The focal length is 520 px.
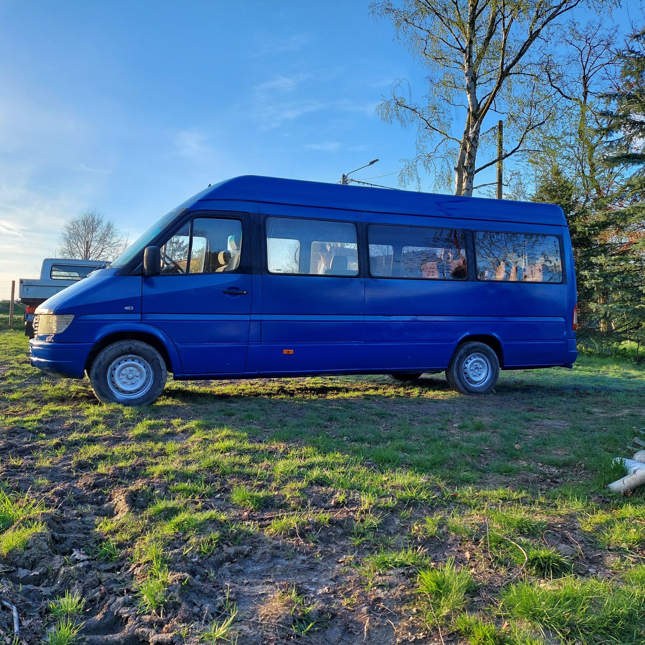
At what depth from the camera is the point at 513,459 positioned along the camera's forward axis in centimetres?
455

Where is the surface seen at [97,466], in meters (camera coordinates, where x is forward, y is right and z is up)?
(3.98, -1.72, -1.10)

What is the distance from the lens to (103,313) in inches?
247

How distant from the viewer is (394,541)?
2.88 metres

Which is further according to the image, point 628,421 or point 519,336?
point 519,336

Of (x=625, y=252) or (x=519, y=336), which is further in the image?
(x=625, y=252)

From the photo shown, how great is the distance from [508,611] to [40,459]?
360cm

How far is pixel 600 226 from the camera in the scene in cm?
1644

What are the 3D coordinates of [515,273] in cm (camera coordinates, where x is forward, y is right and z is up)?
(855, 318, 81)

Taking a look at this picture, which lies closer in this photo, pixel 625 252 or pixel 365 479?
pixel 365 479

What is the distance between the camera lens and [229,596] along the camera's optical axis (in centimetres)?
234

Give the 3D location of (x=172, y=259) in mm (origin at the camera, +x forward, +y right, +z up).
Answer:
(6570, -1892, 792)

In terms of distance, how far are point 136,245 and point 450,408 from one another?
15.4ft

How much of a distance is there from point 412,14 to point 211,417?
17018mm

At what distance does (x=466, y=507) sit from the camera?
337cm

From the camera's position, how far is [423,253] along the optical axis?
8000 millimetres

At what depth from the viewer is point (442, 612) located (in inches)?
87.4

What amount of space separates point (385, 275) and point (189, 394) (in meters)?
3.33

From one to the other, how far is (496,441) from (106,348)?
15.1 feet

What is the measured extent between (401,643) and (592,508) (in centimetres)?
198

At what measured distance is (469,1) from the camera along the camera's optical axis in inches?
653

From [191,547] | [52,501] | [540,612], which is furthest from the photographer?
[52,501]

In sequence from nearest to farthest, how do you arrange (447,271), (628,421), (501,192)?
(628,421) < (447,271) < (501,192)
